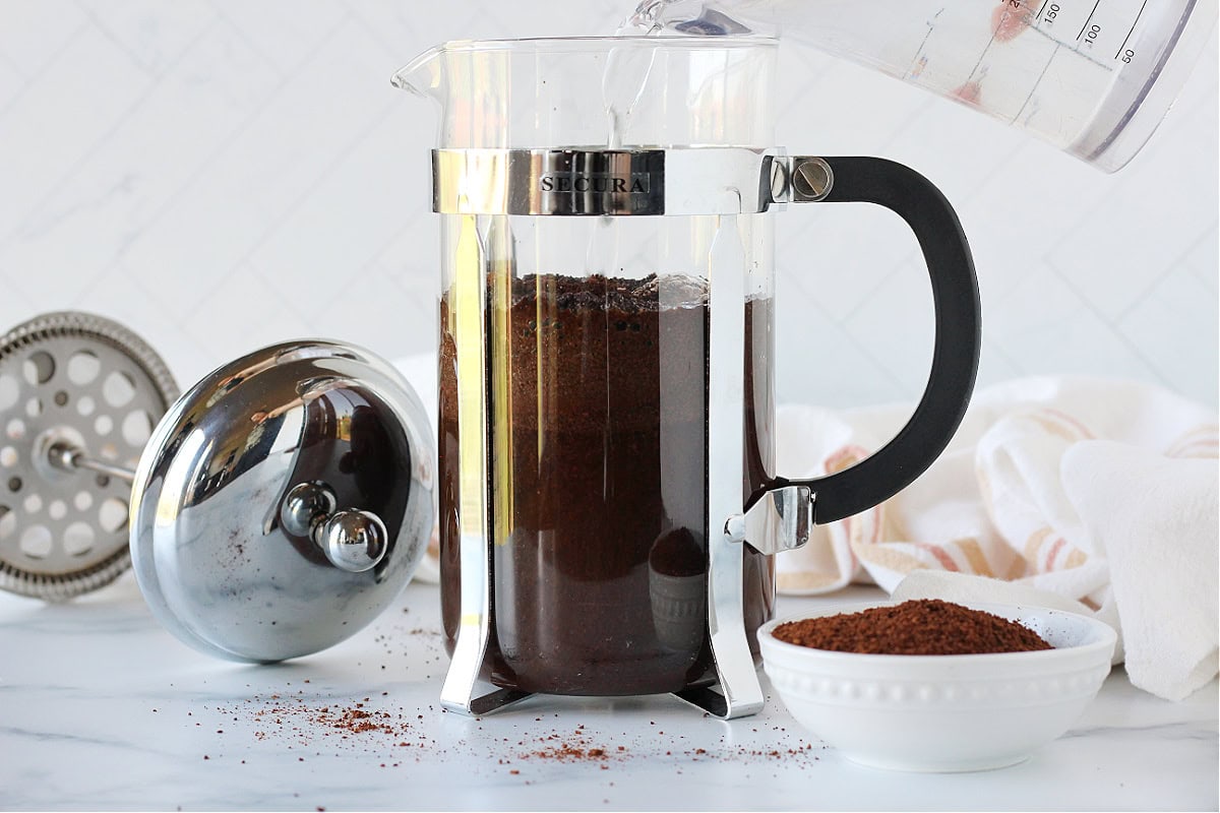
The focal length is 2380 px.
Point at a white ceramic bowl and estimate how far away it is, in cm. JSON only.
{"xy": [944, 692], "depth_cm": 59.1}
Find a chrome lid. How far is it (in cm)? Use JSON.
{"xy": [282, 502], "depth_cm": 69.0}
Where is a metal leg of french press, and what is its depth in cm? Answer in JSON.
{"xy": [474, 472], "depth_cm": 65.5}
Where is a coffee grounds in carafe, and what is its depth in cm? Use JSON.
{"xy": [602, 483], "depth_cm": 64.2}
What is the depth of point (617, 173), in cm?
63.2
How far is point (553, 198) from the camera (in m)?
0.64
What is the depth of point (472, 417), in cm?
65.3
